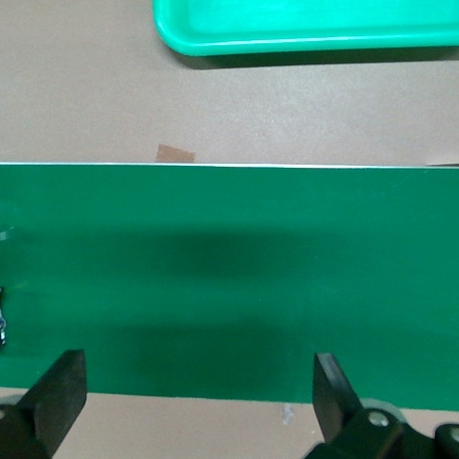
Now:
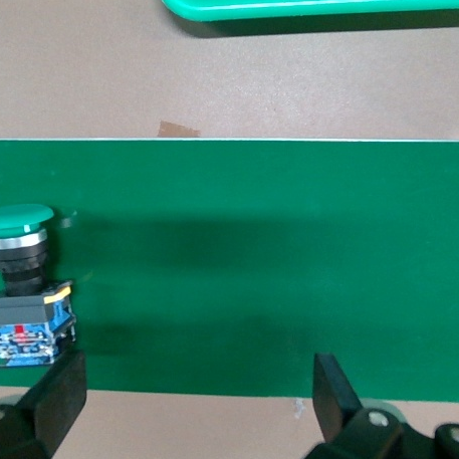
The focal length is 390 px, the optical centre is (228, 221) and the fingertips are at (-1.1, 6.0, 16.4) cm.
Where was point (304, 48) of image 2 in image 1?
[291, 79]
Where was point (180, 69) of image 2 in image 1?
[177, 98]
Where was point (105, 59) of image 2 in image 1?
[109, 88]
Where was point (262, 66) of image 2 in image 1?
[253, 95]
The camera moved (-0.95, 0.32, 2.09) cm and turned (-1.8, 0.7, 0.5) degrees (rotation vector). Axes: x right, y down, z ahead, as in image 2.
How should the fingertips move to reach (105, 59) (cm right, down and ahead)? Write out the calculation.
Same point in image 1: (109, 88)
Lens distortion: small
Corrected for the turn = (109, 88) rotated by (1.8, -0.7, -0.5) degrees = (101, 75)
Parallax in y = 75 - 59 = 16 px
Pixels from centre = 75 - 221 = -146 px
Depth = (focal length × move down - pixels from centre × move ahead) / parallax = (390 × 0.32 - (-146) × 2.09) / 16 = (124.8 - (-305.14)) / 16 = 429.94 / 16 = 26.9 cm
Right of the camera = (x - centre x) × depth / focal length = (105 - 228) × 26.9 / 390 = -8.5 cm
Down from the camera = (y - centre y) × depth / focal length = (59 - 221) × 26.9 / 390 = -11.2 cm
Offset = (right, down, depth) - fingertips = (-8.5, -11.2, 26.9) - (-1.1, 6.0, 16.4) = (-7.4, -17.2, 10.5) cm
Between the fingers? no
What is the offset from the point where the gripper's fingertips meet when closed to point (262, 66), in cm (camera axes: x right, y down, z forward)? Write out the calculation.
Same point in image 1: (253, 95)
Lens distortion: small
Corrected for the turn = (253, 95) rotated by (1.8, -0.7, -0.5) degrees = (247, 81)
Parallax in x = 247 - 262 = -15 px
Pixels from centre = 247 - 228 = 19 px
Depth = (focal length × move right - pixels from centre × move ahead) / parallax = (390 × (-0.95) - 19 × 2.09) / (-15) = (-370.5 - 39.71) / (-15) = -410.21 / (-15) = 27.3 cm
Right of the camera = (x - centre x) × depth / focal length = (262 - 228) × 27.3 / 390 = 2.4 cm
Down from the camera = (y - centre y) × depth / focal length = (66 - 221) × 27.3 / 390 = -10.8 cm
Offset = (right, down, depth) - fingertips = (2.4, -10.8, 27.3) - (-1.1, 6.0, 16.4) = (3.5, -16.8, 10.9) cm
Between the fingers? no
